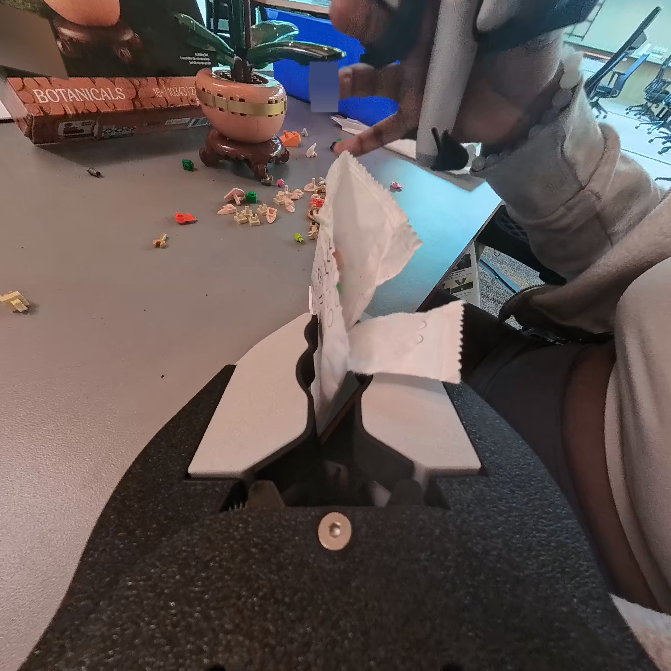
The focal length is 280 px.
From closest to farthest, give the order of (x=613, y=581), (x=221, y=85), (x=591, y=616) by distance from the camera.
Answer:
(x=591, y=616) → (x=613, y=581) → (x=221, y=85)

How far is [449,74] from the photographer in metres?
0.139

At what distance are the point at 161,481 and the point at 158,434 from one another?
1.4 cm

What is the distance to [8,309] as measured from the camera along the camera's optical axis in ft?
0.491

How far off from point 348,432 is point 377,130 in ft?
0.739

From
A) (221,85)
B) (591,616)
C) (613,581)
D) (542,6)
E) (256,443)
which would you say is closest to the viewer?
(591,616)

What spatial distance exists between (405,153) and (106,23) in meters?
0.348

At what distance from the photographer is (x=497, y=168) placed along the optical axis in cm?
21.9

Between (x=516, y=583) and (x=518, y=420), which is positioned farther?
(x=518, y=420)

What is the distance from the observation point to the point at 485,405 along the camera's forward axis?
3.10 inches

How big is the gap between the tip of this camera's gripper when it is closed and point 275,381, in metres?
0.064

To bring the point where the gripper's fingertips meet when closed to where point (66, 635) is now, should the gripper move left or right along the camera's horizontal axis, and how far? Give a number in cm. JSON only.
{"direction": "left", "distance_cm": 4.0}

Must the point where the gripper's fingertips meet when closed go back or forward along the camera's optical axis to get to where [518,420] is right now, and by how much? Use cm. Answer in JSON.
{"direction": "forward", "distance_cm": 9.1}

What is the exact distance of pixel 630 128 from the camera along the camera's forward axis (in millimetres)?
4315

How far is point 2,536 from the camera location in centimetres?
9.4

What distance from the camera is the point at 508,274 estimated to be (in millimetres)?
1585

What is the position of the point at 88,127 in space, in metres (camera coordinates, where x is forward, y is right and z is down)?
(0.267, -0.234, -0.197)

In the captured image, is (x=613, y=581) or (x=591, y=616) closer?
(x=591, y=616)

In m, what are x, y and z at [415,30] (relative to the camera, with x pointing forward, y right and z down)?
(0.154, 0.044, -0.167)

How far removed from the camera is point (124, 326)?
0.155m

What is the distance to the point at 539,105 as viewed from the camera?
0.593 feet

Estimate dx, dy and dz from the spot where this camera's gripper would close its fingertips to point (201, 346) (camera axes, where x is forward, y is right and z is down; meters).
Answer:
(0.010, -0.074, 0.015)

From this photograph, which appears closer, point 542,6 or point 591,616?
point 591,616

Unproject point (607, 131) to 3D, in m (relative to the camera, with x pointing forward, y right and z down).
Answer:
(0.208, 0.200, -0.150)

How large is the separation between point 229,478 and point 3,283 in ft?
0.658

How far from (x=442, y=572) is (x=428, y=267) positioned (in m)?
0.226

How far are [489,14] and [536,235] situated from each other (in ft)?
0.646
